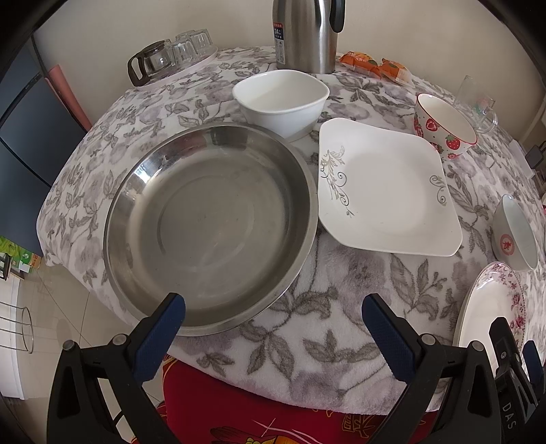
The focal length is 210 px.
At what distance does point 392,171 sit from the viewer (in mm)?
217

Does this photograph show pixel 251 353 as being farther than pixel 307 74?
No

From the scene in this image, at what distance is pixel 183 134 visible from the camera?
0.23 meters

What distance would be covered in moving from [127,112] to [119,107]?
0.09 m

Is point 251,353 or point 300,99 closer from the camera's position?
point 251,353

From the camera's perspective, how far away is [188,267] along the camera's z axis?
0.20 m

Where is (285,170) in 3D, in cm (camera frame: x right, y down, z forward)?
(1.4, -6.8, 21.2)

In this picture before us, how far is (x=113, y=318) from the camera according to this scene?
20.4 cm

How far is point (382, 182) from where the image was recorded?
0.21m

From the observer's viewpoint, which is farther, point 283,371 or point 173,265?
point 173,265

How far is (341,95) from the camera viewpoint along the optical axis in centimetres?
28.7

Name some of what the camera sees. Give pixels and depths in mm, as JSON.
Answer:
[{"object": "red cushion", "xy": [273, 410], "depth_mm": 139}, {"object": "white square plate", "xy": [386, 188], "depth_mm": 209}, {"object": "white square bowl", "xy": [282, 101], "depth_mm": 271}, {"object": "steel pan", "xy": [212, 225], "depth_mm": 213}]

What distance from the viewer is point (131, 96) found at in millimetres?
395

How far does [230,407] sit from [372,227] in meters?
0.22

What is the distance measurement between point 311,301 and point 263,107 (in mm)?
270

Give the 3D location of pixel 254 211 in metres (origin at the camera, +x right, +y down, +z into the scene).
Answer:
(-0.018, -0.025, 0.215)

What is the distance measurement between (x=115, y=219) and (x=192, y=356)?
0.576ft

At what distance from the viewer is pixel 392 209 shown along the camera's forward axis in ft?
0.65
